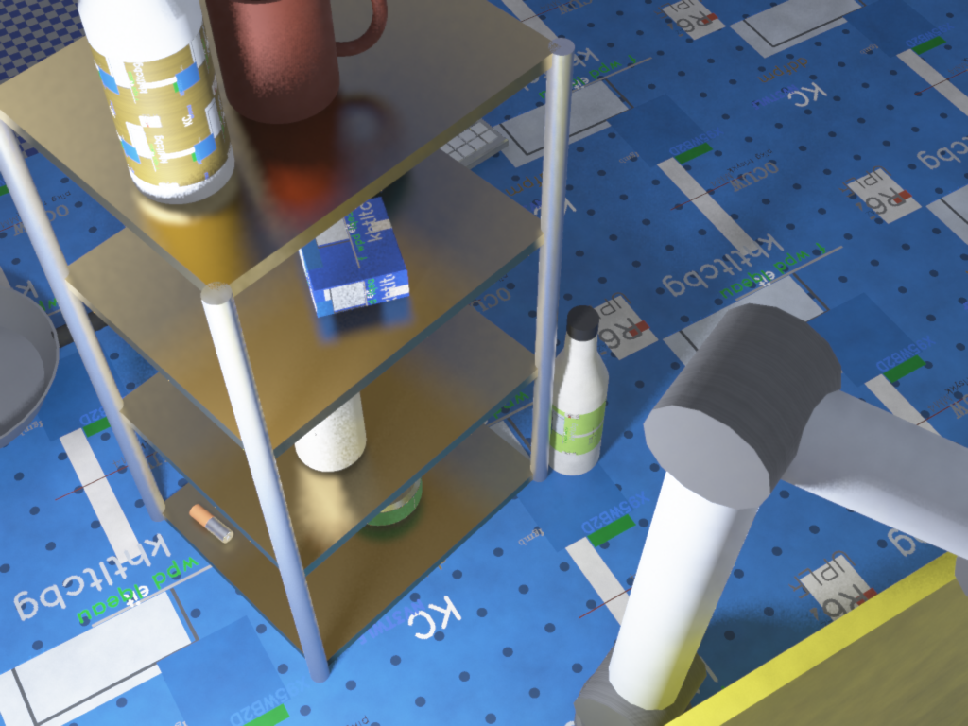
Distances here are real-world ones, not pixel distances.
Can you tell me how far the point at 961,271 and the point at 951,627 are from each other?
0.56 metres

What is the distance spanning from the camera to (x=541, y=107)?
1707 millimetres

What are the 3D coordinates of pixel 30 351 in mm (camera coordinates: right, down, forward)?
(-511, -13, 1474)

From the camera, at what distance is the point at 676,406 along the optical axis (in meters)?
0.72

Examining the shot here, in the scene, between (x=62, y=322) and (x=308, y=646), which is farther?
(x=62, y=322)

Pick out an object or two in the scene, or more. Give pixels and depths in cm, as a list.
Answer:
- box [355, 262]: 100.3 cm
- battery [211, 523]: 131.6 cm

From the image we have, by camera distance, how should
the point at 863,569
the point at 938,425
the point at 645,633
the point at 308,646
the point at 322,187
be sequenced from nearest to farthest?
the point at 322,187 → the point at 645,633 → the point at 308,646 → the point at 863,569 → the point at 938,425

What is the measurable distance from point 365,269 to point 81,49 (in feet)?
0.84

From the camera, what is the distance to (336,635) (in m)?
1.26

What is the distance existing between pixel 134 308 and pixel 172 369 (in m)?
0.07

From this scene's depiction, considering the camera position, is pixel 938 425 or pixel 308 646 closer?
pixel 308 646

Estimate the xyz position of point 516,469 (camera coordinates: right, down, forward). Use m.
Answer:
(0.034, 0.111, 1.368)

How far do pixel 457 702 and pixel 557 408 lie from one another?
0.30m

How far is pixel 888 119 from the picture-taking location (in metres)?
1.69

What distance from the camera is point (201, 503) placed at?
1346 millimetres

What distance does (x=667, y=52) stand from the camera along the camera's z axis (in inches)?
69.63

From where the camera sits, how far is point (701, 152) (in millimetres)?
1656

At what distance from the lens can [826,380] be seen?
74.8 cm
